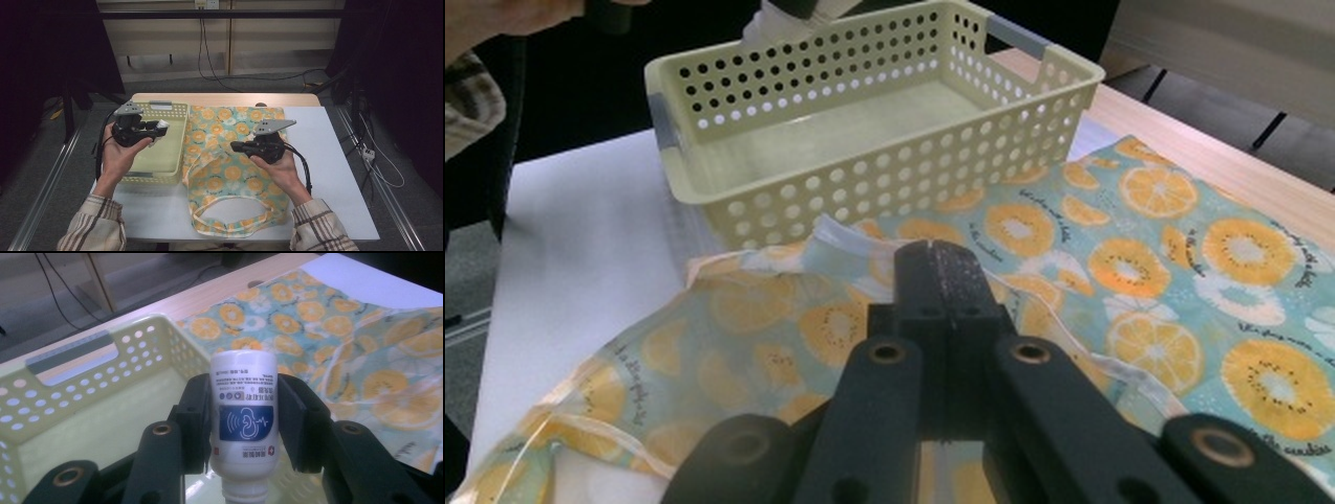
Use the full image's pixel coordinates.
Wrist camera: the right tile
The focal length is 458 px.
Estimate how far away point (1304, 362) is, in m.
0.232
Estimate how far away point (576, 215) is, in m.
0.367
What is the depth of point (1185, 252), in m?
0.286
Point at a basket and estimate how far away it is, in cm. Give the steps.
Location: (865, 177)
Opposite edges: (663, 162), (1099, 70)
Apparent size = √((1099 - 663)² + (162 - 70)²) = 446 px
Real size ≈ 29.0 cm
Distance = focal length · real size / apparent size = 458 · 29.0 / 446 = 29.8 cm
